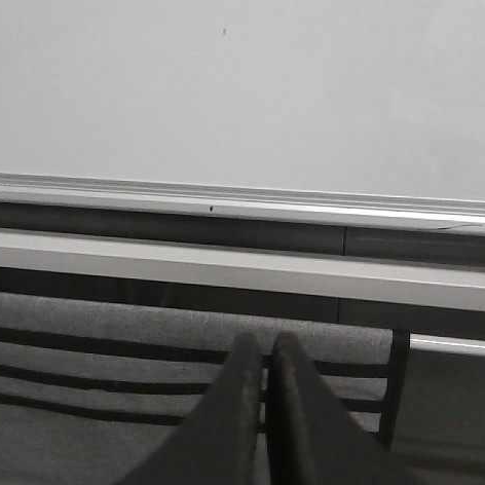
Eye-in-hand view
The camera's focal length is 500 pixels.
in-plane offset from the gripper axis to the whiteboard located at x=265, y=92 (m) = right by 0.002, up by 0.047
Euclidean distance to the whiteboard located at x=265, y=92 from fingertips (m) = 0.157
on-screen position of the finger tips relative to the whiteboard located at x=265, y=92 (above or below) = below
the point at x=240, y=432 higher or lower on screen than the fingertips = lower
